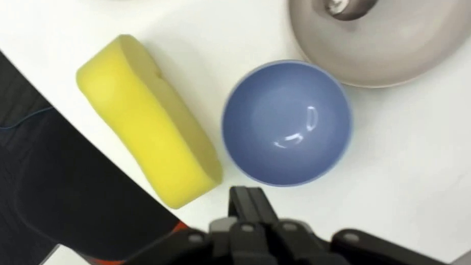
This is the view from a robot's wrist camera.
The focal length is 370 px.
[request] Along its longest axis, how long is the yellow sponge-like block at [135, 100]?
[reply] 0.207 meters
